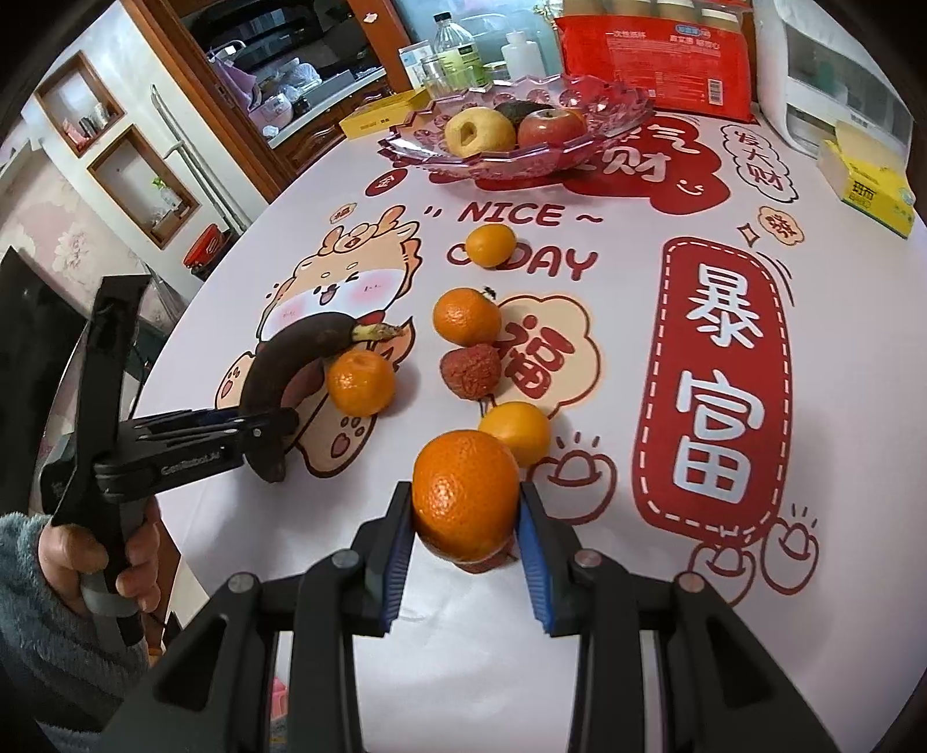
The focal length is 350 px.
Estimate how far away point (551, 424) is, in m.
0.180
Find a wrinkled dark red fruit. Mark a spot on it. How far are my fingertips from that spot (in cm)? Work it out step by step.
Where the fingertips would meet: at (467, 496), depth ≈ 12.9 cm
Wrinkled dark red fruit: at (470, 371), depth ≈ 18.2 cm
Forward = object depth − fingertip depth = 18.2 − 12.9 = 5.3 cm
Right of the fingertips ≈ 0.2 cm
Down from the fingertips ≈ -5.1 cm
Total distance = √(forward² + right² + down²) = √(5.3² + 0.2² + (-5.1)²) = 7.4 cm
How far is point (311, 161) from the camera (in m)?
1.161
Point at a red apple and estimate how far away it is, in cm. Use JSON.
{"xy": [551, 128], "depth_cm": 22.5}
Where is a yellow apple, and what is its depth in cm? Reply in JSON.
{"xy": [478, 134], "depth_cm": 26.8}
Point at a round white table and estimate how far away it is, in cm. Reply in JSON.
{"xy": [493, 666], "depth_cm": 13.3}
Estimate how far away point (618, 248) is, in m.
0.219
